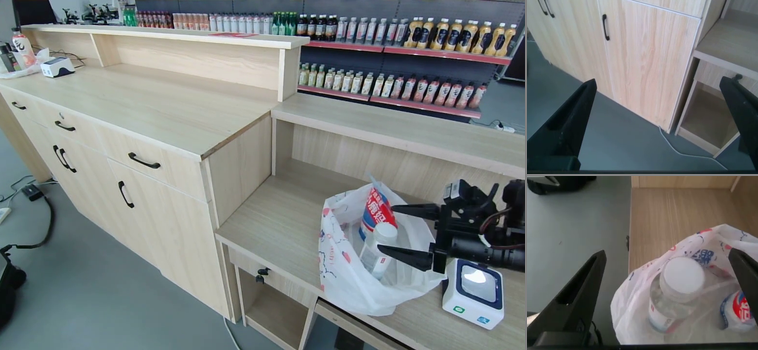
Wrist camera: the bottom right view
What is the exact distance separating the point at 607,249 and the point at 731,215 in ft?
2.950

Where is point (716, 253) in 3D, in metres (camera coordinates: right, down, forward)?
(0.145, -0.019, 0.300)

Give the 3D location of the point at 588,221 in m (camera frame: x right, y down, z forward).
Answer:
(-0.433, -0.335, 1.318)

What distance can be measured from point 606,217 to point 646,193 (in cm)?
93.1

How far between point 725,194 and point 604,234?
3.104 ft

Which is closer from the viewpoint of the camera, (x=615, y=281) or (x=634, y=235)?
(x=634, y=235)

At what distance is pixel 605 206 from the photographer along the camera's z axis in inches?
54.74

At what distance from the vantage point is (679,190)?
0.462 m

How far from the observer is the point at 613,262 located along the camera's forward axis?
1103 millimetres

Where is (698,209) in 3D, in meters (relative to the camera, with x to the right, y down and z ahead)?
(0.152, -0.146, 0.421)

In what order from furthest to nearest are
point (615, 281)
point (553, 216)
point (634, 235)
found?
point (553, 216) > point (615, 281) > point (634, 235)

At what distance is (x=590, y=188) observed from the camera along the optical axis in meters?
1.537

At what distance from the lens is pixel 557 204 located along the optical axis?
146.2 cm

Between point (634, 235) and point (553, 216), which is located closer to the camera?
point (634, 235)

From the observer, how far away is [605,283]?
1036 millimetres

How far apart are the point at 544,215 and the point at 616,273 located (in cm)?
89.3

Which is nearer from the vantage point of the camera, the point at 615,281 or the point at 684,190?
the point at 684,190

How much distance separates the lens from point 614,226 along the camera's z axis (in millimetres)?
1269

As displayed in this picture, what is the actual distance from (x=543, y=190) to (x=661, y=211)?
59.44 inches

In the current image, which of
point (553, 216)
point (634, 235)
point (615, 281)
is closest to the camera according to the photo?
point (634, 235)

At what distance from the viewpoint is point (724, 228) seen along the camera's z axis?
270 millimetres

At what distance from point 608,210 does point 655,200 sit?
1019 millimetres

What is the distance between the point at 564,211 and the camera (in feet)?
4.614
